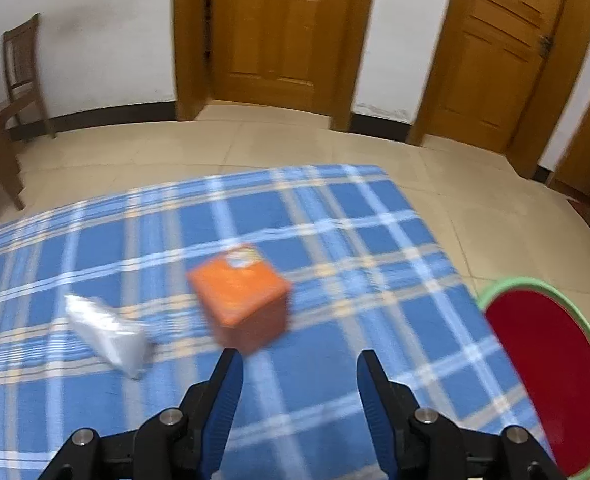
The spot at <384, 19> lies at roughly 1.200 m from the camera.
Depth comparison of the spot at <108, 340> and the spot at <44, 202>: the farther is the spot at <44, 202>.
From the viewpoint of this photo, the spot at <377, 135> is 1.672 m away.
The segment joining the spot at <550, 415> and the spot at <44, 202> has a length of 1.855 m.
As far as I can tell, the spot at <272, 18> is 1.468 m from the camera.
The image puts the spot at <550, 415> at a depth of 0.280 m.
